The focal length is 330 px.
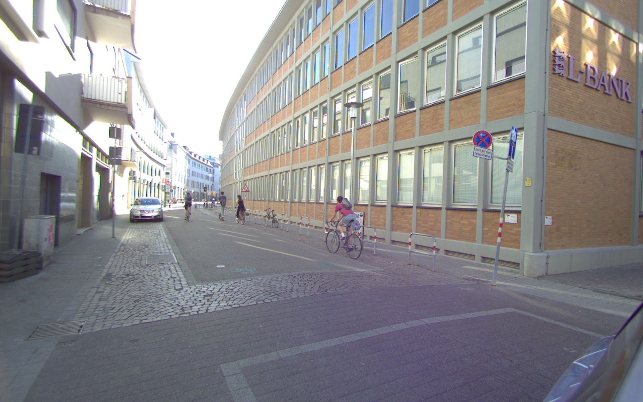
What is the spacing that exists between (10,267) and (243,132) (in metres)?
33.5

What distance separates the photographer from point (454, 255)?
9.79 metres

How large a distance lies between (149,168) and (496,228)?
2264 inches

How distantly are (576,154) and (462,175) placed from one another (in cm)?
277

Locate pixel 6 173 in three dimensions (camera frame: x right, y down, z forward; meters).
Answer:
(-5.64, -0.42, 6.03)

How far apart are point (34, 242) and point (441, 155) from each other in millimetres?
10582

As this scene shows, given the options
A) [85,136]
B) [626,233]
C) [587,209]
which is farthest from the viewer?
[85,136]

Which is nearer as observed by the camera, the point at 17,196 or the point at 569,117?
the point at 17,196

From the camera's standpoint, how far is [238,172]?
132ft

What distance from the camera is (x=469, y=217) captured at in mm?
9446

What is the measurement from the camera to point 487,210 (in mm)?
8966

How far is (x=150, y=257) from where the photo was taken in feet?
27.0

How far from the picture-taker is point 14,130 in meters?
6.09

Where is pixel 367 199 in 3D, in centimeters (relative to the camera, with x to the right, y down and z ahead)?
(214, 9, 1399)

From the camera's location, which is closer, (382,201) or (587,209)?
(587,209)

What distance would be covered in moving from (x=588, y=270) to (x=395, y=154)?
6501 mm

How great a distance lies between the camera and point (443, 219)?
33.6 feet

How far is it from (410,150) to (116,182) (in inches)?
890

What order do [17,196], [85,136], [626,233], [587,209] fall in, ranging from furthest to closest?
[85,136], [626,233], [587,209], [17,196]

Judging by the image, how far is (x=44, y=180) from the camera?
9108mm

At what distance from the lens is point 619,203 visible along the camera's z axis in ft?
32.1

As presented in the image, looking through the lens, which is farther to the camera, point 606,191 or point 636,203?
point 636,203

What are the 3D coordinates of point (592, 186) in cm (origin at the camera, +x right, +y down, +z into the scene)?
(749, -28, 904)
